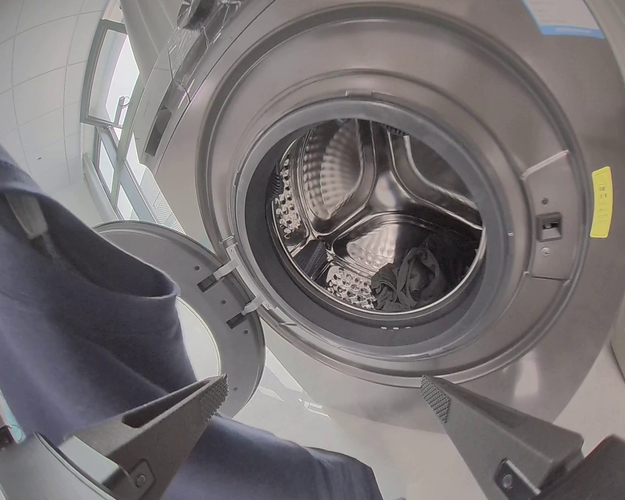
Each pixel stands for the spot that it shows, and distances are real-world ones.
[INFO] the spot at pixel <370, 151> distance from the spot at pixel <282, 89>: 29.5 centimetres
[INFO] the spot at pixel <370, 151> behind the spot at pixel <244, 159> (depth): 19.5 centimetres
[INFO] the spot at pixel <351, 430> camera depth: 41.9 centimetres
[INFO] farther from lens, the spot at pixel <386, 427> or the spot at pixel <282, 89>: the spot at pixel <386, 427>
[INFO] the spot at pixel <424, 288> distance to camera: 32.6 centimetres
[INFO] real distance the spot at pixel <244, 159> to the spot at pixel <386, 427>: 61.7 centimetres
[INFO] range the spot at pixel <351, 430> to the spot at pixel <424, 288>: 42.3 centimetres
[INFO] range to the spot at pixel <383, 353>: 26.8 centimetres
